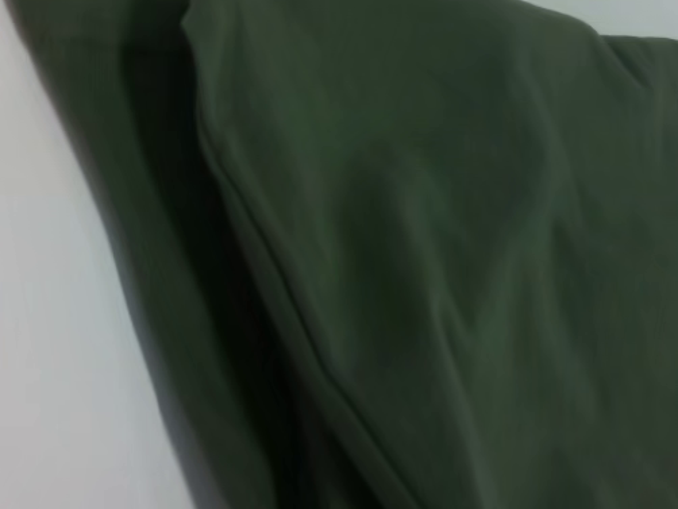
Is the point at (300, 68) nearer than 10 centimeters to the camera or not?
no

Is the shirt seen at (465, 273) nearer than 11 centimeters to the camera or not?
no

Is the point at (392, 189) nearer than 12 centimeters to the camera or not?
no

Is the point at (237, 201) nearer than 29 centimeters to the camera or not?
yes

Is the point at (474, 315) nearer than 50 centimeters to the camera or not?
yes

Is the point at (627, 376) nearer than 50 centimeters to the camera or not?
yes

